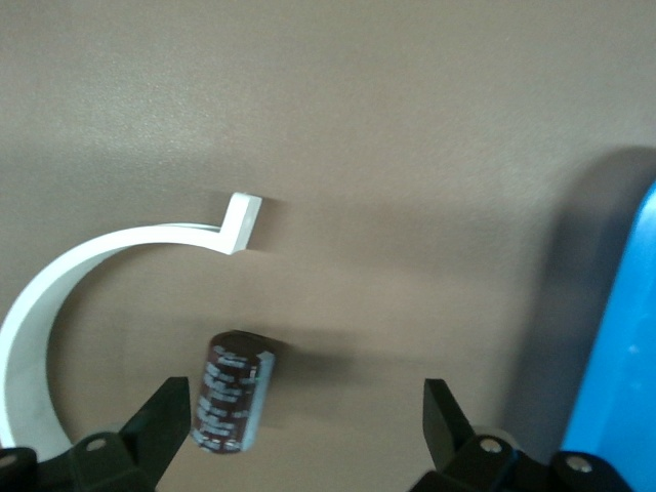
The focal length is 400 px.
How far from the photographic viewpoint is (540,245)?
18.2 cm

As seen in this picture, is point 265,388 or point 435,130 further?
point 265,388

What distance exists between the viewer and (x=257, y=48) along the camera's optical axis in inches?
6.71

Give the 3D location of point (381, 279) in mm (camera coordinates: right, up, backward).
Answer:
(24, -14, -187)

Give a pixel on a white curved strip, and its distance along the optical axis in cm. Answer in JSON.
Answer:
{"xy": [63, 297], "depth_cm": 18.6}

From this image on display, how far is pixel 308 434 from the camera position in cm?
20.1

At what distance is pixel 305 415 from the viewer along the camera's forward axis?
0.200m

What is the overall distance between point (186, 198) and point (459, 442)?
14.7 centimetres

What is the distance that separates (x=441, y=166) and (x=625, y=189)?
3.31 inches

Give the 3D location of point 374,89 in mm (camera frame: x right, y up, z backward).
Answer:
(19, 70, -172)

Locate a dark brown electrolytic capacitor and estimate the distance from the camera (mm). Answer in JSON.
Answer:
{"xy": [233, 392], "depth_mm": 167}

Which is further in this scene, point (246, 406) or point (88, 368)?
point (88, 368)

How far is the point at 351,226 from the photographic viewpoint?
7.19 inches

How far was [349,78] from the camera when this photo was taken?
172mm

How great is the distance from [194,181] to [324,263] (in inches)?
2.77

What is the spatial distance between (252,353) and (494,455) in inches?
4.14

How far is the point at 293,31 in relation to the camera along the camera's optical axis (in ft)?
0.554

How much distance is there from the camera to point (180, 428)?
14.3cm
